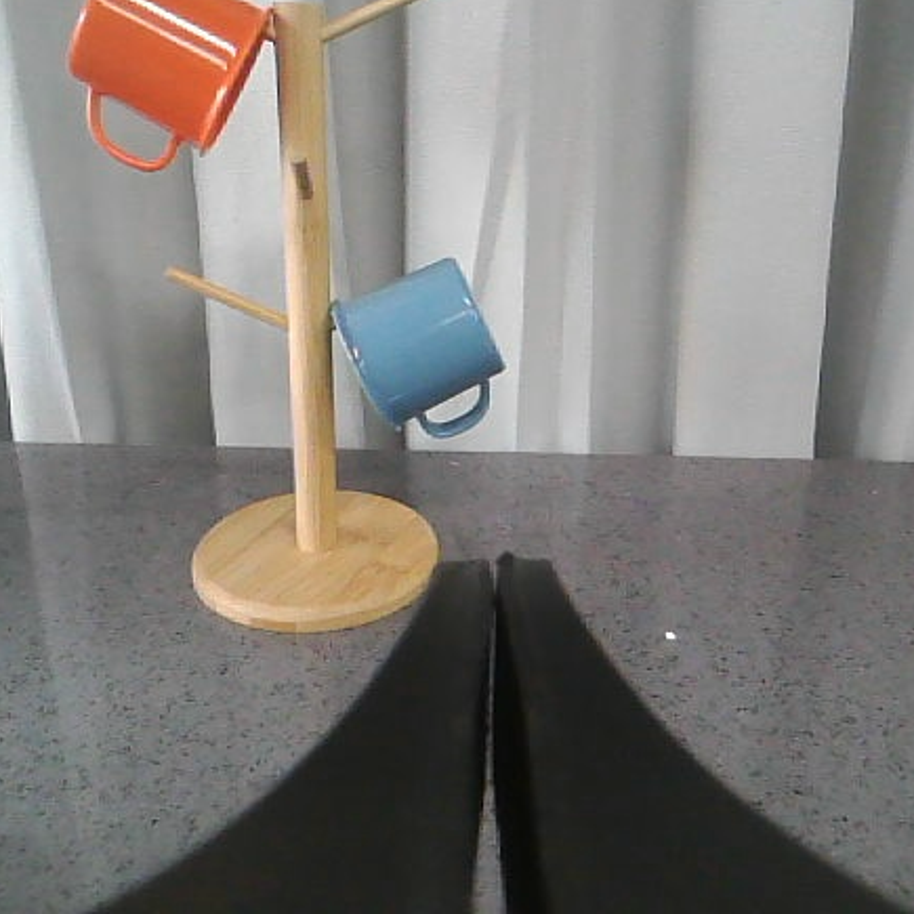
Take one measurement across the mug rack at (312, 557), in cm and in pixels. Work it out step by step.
True size ≈ 29.3 cm
Edges: (299, 631), (308, 3)
Size in pixels = √((308 − 299)² + (631 − 3)²) = 628 px
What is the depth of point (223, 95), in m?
0.444
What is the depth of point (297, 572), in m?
0.541
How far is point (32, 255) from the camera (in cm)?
65.4
